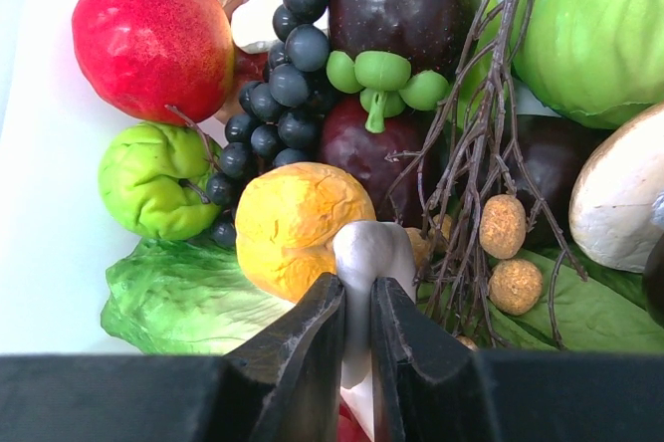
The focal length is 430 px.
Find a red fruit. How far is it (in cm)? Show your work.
Position in the image: (152, 41)
Opposite edges: (77, 58), (233, 58)
Size in pixels = 233 - 77 = 156 px
True size ≈ 7.0 cm
Distance from the camera = focal length · true size / size in pixels = 430 · 7.0 / 156 = 19.3 cm
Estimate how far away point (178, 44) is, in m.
0.19
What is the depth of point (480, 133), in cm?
16.2
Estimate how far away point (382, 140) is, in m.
0.19
